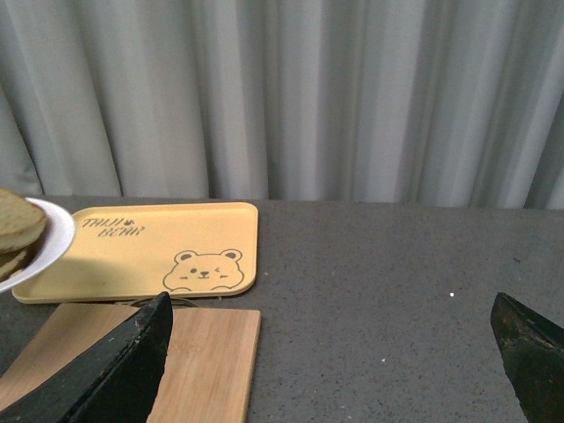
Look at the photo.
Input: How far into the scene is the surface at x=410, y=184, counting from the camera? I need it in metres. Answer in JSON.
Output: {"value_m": 0.716}
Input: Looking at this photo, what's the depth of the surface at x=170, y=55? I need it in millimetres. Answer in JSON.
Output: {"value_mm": 601}
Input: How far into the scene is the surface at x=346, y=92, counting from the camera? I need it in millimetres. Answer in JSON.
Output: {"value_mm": 656}
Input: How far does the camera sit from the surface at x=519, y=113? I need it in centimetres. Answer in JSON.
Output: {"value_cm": 62.8}
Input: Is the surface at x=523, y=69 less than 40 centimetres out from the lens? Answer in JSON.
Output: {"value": false}
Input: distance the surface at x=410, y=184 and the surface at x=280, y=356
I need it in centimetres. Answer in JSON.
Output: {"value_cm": 43.9}
